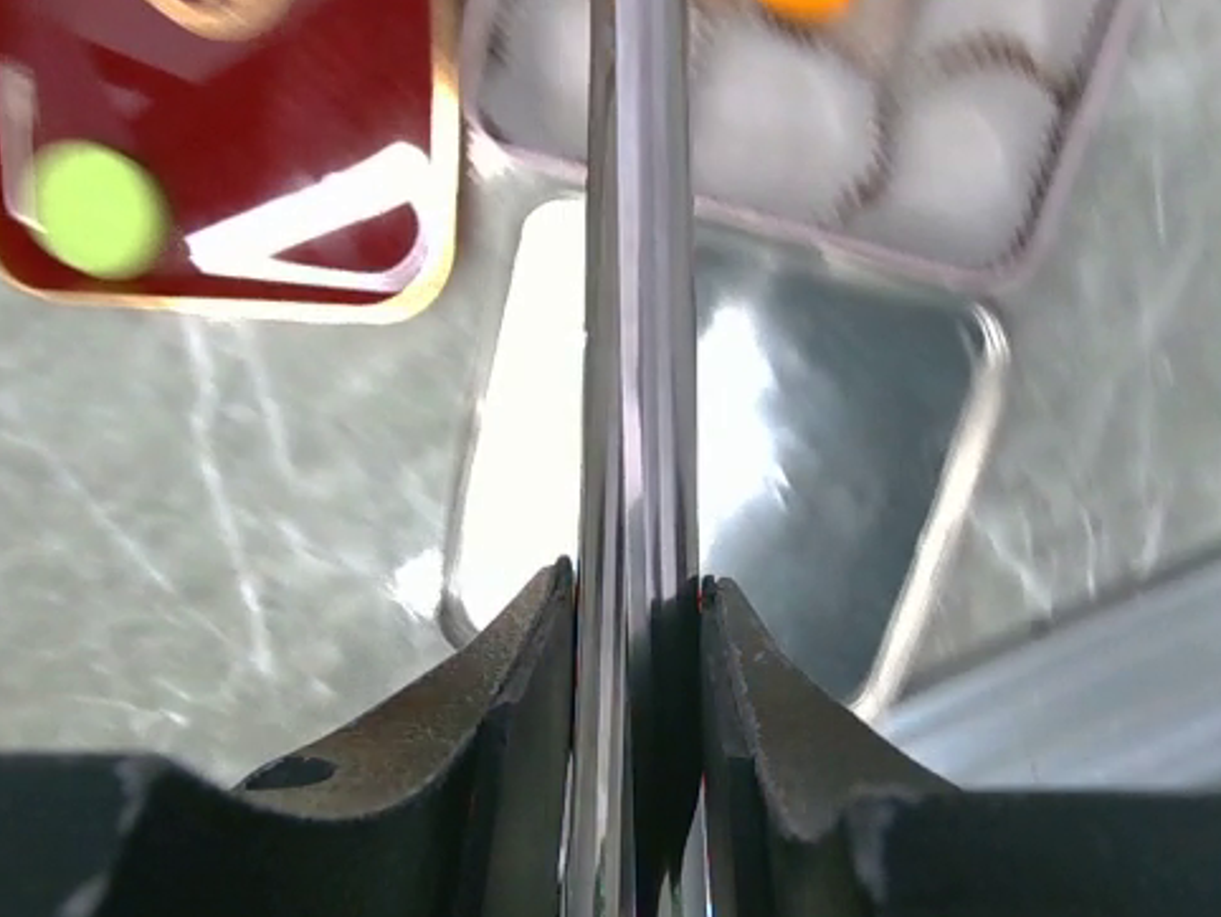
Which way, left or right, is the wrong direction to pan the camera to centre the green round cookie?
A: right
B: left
A
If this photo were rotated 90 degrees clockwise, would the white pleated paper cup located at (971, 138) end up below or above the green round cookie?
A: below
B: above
A
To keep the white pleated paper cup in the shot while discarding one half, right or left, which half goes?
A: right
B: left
B
